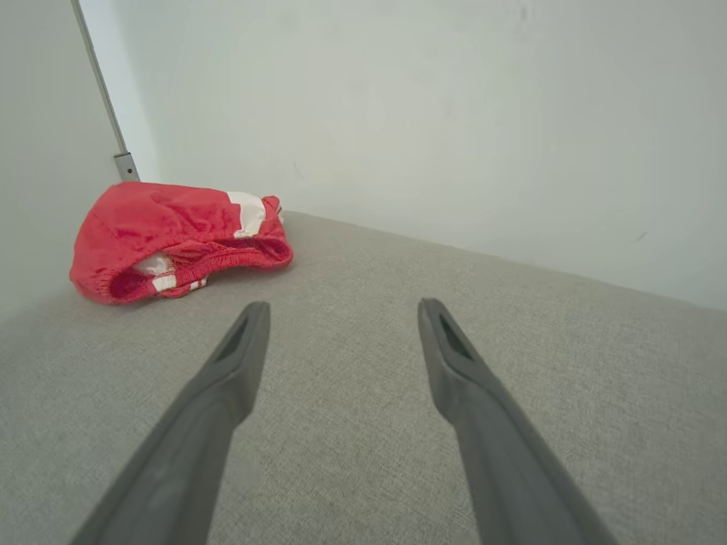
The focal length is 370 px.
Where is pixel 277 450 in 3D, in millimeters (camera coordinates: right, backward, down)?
(-52, -215, 108)

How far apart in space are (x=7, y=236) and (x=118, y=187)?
0.670 meters

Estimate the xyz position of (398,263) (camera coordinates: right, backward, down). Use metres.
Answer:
(0.038, -0.407, -0.009)

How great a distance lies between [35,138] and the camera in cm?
86.8

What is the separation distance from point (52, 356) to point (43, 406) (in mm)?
64

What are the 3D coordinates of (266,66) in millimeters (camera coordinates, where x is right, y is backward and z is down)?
(-188, -739, -397)

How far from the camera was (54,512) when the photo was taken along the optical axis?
20.2 centimetres

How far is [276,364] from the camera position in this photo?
274mm

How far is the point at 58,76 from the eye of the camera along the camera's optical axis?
0.882 metres

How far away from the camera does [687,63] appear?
0.403m

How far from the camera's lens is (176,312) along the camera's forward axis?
1.144ft

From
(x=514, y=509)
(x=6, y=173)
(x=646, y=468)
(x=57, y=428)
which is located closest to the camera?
(x=514, y=509)

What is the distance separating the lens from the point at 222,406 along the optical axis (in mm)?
77

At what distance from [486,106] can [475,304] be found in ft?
1.123

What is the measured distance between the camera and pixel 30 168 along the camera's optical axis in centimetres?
87.1

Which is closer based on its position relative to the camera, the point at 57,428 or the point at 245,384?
the point at 245,384

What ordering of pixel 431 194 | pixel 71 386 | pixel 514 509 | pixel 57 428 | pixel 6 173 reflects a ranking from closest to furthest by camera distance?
pixel 514 509, pixel 57 428, pixel 71 386, pixel 431 194, pixel 6 173

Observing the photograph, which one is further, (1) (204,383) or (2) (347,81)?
(2) (347,81)

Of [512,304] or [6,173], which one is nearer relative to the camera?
[512,304]

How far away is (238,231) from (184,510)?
0.389 meters

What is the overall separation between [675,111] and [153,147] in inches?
46.63

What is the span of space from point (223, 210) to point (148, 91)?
80.2 cm

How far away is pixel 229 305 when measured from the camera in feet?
1.148
